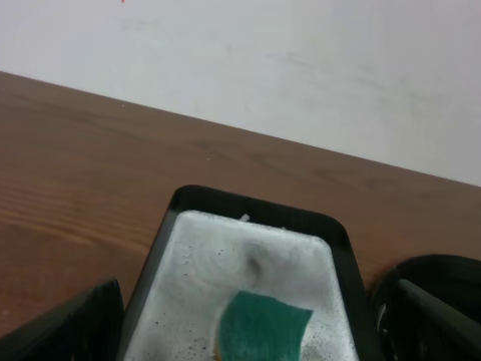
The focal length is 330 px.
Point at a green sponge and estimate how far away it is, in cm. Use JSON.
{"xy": [264, 324], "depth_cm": 23.5}
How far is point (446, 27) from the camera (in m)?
0.524
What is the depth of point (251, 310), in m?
0.241
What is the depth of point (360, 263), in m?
0.376
